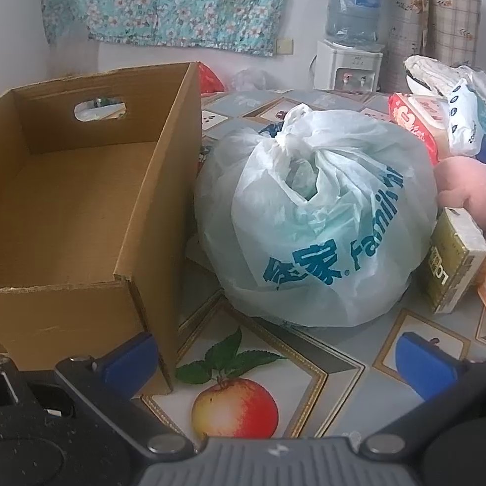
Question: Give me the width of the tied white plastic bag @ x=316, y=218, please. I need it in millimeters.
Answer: 193

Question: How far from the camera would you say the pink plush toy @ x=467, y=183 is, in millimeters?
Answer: 338

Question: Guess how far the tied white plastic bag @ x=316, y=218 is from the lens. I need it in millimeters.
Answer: 247

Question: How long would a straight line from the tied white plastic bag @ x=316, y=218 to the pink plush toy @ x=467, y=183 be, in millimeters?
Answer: 191

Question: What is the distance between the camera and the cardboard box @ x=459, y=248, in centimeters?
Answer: 26.7

